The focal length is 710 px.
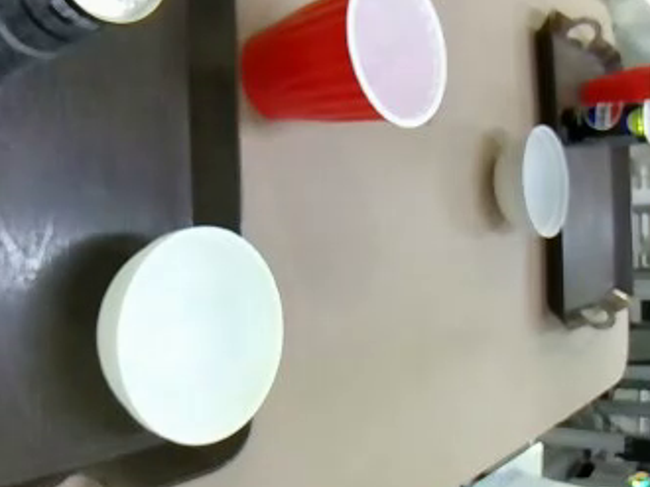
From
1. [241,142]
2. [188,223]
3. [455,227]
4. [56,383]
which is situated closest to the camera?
[56,383]

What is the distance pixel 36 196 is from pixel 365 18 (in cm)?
23.5

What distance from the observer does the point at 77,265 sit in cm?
36.3

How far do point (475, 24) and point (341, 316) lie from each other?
1.165 feet

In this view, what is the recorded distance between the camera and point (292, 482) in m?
0.49

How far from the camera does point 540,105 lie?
0.82 meters

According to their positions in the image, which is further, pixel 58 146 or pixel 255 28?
pixel 255 28

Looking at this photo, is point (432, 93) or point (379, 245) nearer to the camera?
point (432, 93)

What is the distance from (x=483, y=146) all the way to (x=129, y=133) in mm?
415

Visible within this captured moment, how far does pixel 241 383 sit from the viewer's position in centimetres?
38.7

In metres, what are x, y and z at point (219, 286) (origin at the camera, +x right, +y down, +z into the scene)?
(-0.057, 0.023, 0.381)

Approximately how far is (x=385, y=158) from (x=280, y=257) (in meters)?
0.14

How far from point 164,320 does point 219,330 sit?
0.04 m

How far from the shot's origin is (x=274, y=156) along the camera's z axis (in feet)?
1.58

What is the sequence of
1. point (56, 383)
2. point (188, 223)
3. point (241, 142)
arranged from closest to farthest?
1. point (56, 383)
2. point (188, 223)
3. point (241, 142)

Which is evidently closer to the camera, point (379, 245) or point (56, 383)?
point (56, 383)

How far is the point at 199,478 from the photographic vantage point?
0.39 m

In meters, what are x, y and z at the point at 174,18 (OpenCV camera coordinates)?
(-0.091, -0.137, 0.413)

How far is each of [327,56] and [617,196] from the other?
0.76m

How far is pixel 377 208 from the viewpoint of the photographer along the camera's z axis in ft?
1.87

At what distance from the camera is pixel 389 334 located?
0.58 metres

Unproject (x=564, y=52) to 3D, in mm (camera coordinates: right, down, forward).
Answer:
(306, -251, 870)

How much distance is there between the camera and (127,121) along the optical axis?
0.39 m
